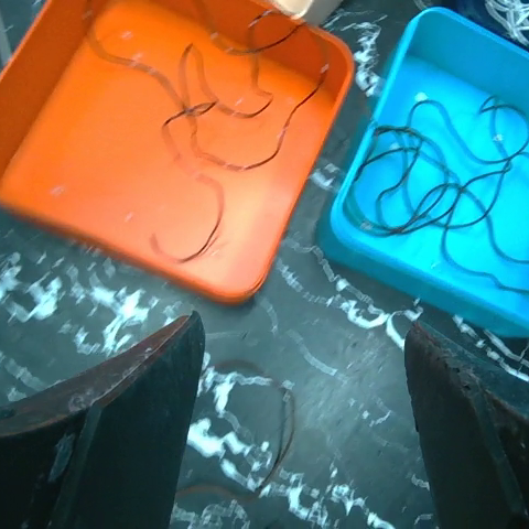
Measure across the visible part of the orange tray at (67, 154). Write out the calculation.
Physical size ~ 19.3 cm
Edge pixels: (15, 53), (306, 180)
Size in the image = sqrt((306 - 15)**2 + (180 - 53)**2) = 318 px
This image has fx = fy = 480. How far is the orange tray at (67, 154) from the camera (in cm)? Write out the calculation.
Distance from the camera = focal length * physical size / size in the image = 480 * 19.3 / 318 = 29.1 cm
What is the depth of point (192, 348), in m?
0.14
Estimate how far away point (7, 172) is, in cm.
30.9
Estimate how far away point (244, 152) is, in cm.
34.4
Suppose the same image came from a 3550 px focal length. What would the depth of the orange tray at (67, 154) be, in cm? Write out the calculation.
Distance from the camera = focal length * physical size / size in the image = 3550 * 19.3 / 318 = 215.5 cm
